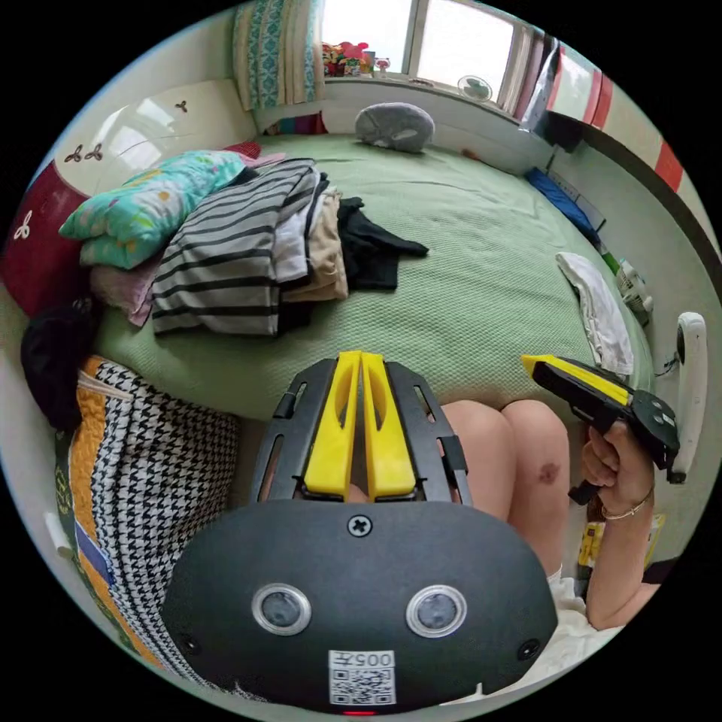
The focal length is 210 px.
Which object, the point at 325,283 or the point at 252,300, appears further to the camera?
the point at 325,283

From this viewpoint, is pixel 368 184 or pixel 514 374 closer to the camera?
pixel 514 374

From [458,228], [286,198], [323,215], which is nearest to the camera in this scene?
[286,198]

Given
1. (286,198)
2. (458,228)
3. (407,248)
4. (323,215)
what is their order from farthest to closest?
1. (458,228)
2. (407,248)
3. (323,215)
4. (286,198)

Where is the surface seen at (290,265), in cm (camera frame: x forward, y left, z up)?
(25.4, 9.7, 13.5)

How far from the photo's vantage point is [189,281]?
0.767 ft

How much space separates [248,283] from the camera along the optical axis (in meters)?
0.234

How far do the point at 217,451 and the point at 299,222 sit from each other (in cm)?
60.3

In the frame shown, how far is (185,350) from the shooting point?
293mm

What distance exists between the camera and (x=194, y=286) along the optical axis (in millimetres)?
236

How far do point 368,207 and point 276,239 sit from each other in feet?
1.046

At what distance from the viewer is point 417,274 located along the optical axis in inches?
14.58

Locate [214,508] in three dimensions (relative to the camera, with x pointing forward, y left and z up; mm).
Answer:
(469, 470, -451)

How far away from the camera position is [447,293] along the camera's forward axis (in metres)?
0.359

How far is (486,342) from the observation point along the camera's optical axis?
32.5 cm

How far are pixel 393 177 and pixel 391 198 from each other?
214 mm

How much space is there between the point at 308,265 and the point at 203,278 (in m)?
0.156

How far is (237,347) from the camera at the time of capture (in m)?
0.304

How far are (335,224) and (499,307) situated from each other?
340 millimetres

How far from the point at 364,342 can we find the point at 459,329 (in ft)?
0.533

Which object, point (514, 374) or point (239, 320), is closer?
point (239, 320)

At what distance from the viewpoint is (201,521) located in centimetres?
39.1

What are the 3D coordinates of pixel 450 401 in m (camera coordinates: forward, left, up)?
(0.316, -0.139, -0.057)
